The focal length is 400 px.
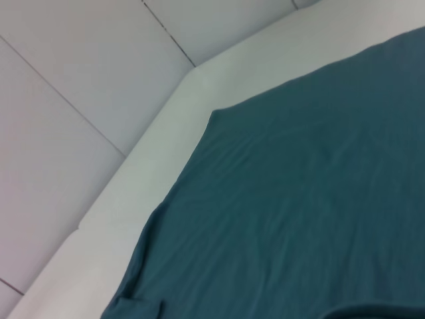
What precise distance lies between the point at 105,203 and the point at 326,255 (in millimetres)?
592

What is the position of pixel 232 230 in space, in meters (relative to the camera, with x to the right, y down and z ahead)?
(0.019, 0.082, 0.471)

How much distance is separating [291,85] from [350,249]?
363mm

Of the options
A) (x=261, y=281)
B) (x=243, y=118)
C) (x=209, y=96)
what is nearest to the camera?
(x=261, y=281)

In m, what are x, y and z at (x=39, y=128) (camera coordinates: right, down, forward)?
(-0.372, -0.069, 0.854)

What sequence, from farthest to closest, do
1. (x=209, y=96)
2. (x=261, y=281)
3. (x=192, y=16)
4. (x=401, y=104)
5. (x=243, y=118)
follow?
(x=192, y=16) → (x=209, y=96) → (x=243, y=118) → (x=401, y=104) → (x=261, y=281)

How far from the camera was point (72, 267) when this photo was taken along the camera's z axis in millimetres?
716

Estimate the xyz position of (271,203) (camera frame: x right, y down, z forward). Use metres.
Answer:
(0.064, 0.048, 0.461)

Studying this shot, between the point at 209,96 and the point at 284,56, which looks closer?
the point at 284,56

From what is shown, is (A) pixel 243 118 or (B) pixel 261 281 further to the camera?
(A) pixel 243 118

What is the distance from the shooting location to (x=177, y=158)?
0.756 m

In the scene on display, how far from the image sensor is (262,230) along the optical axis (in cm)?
43.6

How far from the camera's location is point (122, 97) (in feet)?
3.298

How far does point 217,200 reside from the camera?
543 millimetres

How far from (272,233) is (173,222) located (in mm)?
198

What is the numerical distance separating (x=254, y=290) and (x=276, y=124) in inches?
10.99

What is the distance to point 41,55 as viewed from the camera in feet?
2.862

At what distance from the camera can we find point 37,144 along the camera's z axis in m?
0.847

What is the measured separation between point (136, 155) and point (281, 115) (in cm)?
44.4

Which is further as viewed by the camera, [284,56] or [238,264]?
[284,56]

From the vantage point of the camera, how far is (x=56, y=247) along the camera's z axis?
848 mm

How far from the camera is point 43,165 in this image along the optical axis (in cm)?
85.0

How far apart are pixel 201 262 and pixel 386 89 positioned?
0.968 ft
